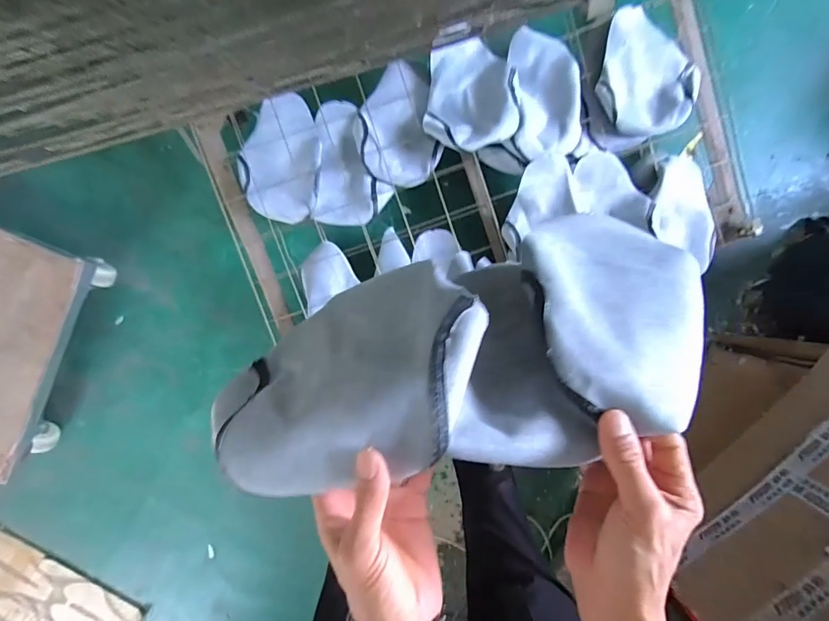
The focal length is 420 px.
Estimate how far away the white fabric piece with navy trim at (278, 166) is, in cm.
98.1
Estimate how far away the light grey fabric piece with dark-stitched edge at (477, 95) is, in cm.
95.5
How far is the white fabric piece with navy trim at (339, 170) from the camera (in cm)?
99.1
